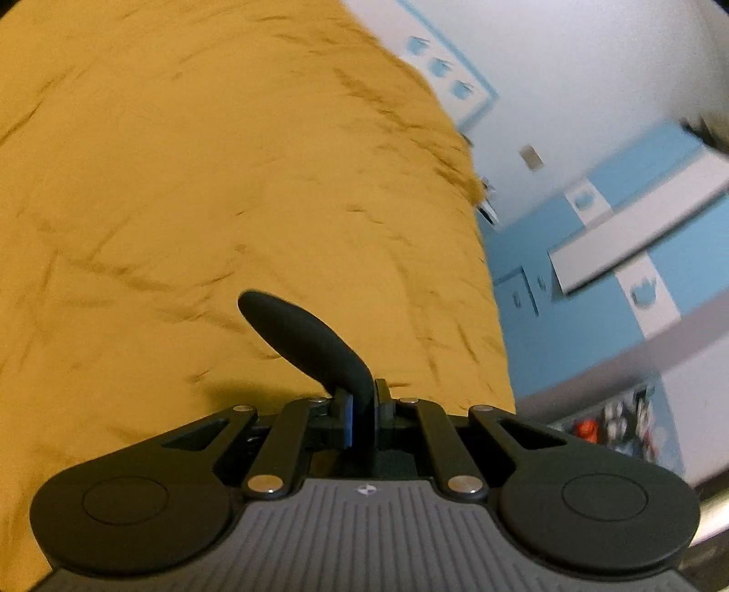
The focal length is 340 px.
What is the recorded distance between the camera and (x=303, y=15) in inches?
35.08

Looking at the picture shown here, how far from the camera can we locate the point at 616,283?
132.0 cm

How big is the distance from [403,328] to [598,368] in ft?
4.22

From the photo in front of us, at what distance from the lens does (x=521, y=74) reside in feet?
4.65

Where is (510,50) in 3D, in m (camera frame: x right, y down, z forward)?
(0.781, -1.358, 1.329)

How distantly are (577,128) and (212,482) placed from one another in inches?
91.00

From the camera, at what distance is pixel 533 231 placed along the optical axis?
1.98 m

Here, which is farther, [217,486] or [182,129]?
[182,129]

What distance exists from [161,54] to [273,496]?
70.8 centimetres

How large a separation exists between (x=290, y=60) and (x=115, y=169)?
2.495 feet

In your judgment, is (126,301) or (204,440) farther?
(126,301)

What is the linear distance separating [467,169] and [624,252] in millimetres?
924

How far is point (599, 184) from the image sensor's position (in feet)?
5.48

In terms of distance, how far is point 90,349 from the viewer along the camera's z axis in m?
0.20

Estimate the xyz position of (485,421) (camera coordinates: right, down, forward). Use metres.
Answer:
(0.034, 0.033, 0.087)

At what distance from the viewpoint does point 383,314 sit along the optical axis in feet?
1.62

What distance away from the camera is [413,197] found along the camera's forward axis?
2.709ft

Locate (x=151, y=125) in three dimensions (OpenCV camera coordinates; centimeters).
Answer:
(-28.9, -24.0, 34.5)

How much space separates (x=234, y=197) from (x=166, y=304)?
0.19m

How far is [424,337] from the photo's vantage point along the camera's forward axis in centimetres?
53.9

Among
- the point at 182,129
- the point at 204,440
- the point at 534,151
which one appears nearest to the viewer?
the point at 204,440

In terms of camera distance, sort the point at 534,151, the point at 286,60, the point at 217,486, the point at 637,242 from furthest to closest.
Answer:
1. the point at 534,151
2. the point at 637,242
3. the point at 286,60
4. the point at 217,486

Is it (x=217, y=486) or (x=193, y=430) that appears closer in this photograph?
(x=217, y=486)
